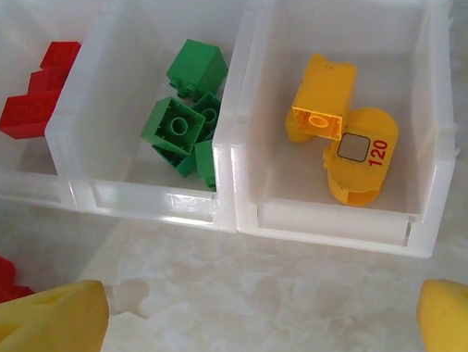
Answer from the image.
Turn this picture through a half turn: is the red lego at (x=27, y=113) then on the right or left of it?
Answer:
Right.
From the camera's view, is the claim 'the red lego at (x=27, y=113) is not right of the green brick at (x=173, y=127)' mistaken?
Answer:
No.
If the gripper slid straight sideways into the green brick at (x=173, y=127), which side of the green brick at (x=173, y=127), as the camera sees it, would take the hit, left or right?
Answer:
Right.
